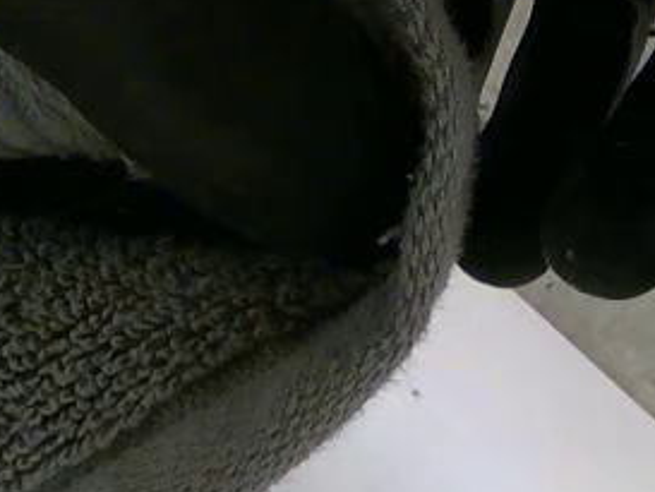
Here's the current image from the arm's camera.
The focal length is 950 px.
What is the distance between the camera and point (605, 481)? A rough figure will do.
Roughly 46 centimetres from the viewpoint.

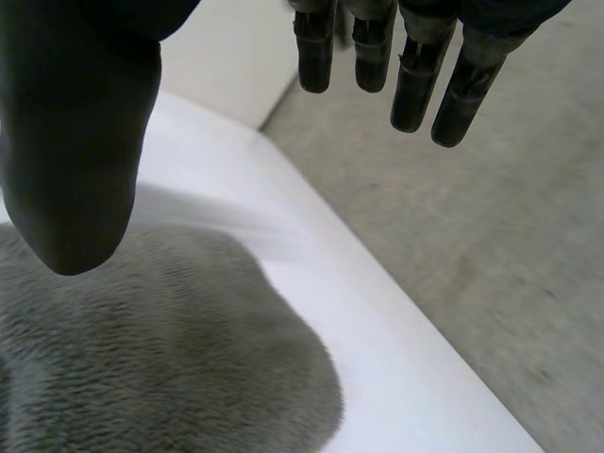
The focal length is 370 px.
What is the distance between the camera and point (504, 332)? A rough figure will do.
Roughly 58 centimetres from the viewpoint.

